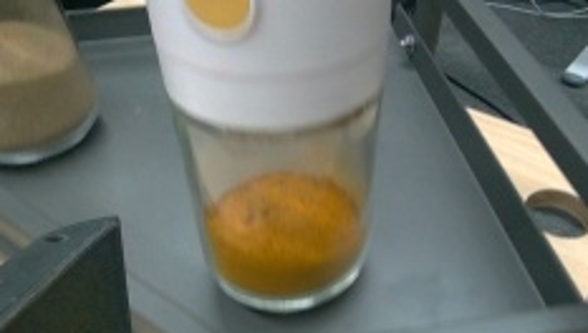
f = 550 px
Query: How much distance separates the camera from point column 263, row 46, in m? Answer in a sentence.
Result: The camera is separated from point column 263, row 46 by 0.126 meters.
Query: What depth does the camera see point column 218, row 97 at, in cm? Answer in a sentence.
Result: From where the picture was taken, point column 218, row 97 is about 13.6 centimeters away.
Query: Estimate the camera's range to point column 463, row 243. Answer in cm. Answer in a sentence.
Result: The camera is separated from point column 463, row 243 by 21.5 centimeters.
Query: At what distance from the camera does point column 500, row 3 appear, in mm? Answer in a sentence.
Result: Point column 500, row 3 has a depth from the camera of 2300 millimeters.
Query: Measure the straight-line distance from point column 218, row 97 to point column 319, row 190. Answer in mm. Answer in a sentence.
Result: A straight line from point column 218, row 97 to point column 319, row 190 would be 39 millimeters long.
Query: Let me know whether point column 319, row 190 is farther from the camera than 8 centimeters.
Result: Yes.
